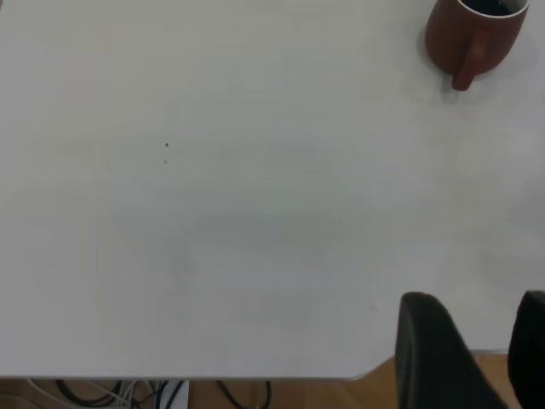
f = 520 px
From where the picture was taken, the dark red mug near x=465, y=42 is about 534 mm away.
